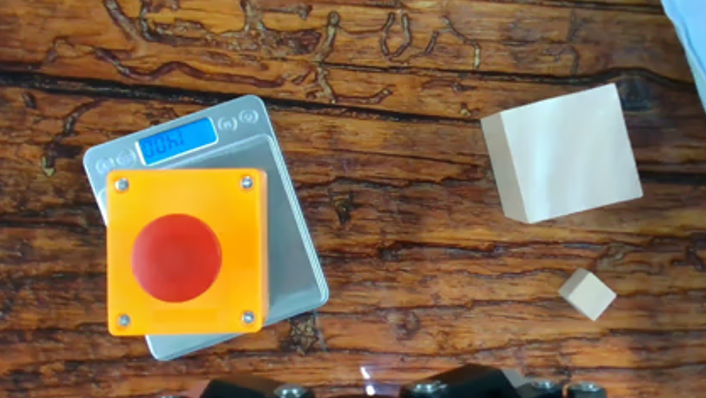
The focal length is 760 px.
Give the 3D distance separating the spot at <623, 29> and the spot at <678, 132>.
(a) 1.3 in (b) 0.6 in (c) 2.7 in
c
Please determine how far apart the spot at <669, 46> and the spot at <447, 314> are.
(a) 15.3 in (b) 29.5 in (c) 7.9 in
c
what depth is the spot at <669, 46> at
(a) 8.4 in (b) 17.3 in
b
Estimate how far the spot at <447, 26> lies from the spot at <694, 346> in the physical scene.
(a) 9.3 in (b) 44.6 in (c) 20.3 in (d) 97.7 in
a
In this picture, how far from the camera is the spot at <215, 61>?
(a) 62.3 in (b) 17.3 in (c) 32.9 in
b
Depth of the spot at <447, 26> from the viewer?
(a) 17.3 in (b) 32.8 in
a
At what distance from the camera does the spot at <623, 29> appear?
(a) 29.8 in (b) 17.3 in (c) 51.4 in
b
